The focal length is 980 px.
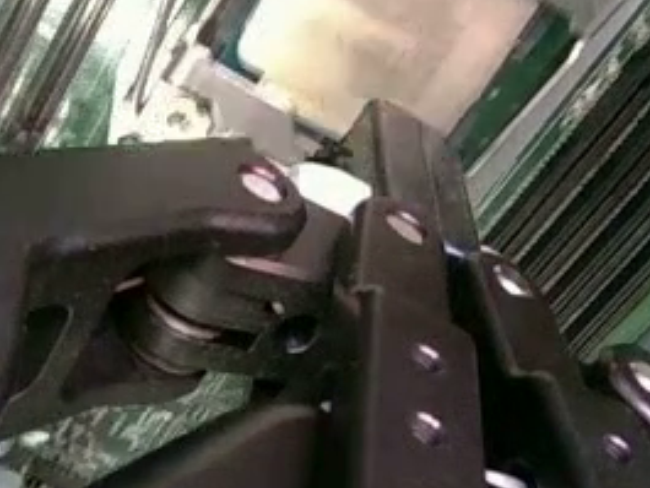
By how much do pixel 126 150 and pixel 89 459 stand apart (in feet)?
0.48

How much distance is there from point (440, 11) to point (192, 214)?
0.285 feet

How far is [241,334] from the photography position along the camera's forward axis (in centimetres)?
11.4

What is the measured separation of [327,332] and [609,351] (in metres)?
0.04

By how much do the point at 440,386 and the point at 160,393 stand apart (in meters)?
0.04

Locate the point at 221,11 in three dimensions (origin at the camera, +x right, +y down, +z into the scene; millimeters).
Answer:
(-18, -42, 174)

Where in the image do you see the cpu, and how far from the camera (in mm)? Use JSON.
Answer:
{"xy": [386, 18], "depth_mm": 171}

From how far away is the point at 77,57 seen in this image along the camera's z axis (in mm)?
179

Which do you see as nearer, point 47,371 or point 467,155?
point 47,371

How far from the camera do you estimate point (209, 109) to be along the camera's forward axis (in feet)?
0.60

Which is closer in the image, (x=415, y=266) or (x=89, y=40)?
(x=415, y=266)

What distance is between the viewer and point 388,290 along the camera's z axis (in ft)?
0.34

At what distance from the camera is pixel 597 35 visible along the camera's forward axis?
0.18 meters

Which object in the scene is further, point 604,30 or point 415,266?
point 604,30

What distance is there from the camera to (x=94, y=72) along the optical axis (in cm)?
18.1

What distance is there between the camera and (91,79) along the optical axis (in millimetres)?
182

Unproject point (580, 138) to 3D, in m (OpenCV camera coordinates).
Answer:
(0.050, -0.021, 0.191)

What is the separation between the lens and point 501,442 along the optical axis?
4.11 inches
